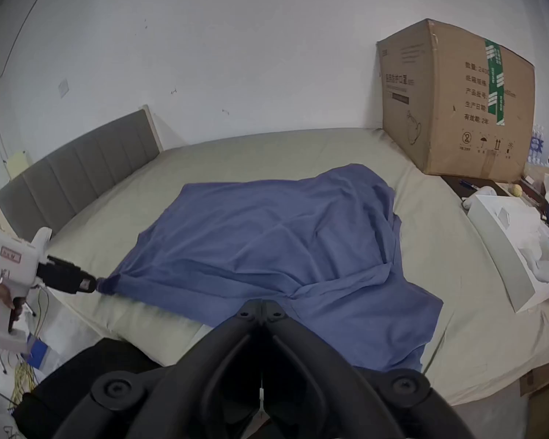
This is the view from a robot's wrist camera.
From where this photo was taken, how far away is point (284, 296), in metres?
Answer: Around 0.302 meters
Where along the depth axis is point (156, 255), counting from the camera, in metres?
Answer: Around 0.410 meters
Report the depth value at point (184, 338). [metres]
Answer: Around 0.267 meters
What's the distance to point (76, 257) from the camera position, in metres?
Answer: Around 0.448 meters
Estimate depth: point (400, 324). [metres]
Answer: Around 0.229 meters
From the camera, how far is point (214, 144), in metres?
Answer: Around 1.161 meters
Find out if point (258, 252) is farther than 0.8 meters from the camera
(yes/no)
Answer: No
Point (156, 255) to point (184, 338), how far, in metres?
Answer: Around 0.216 meters
